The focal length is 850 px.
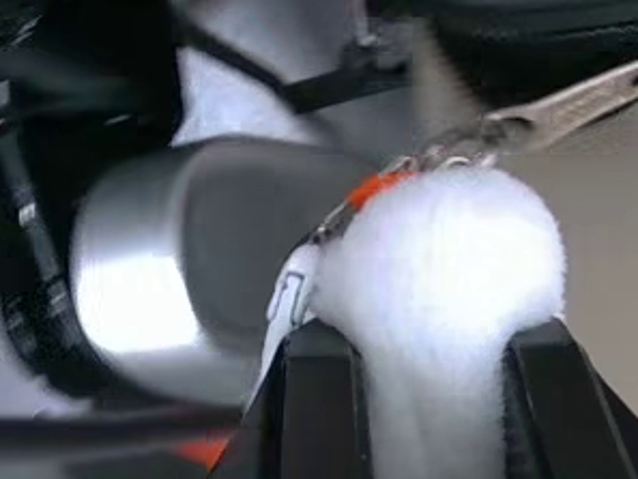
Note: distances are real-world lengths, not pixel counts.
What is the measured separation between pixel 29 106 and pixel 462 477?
0.610ft

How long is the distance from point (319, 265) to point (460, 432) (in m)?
0.024

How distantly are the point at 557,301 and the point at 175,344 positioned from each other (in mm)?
167

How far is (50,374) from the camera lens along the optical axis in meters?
0.244

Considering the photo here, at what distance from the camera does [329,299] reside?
0.277 ft

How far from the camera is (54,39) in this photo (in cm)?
22.0

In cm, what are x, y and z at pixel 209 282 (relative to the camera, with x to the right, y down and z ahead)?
(-3.1, 1.2, 24.6)

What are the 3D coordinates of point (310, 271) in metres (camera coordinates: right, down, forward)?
(-0.001, 0.003, 0.092)

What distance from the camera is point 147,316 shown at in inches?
9.25

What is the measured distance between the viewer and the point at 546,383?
7.5cm

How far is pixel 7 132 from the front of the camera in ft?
0.757

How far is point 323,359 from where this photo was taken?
0.264ft

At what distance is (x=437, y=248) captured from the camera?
8.0cm

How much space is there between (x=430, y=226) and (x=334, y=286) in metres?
0.011

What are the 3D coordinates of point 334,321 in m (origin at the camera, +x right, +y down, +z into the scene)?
(0.001, 0.008, 0.084)

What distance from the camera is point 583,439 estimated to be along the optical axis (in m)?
0.069
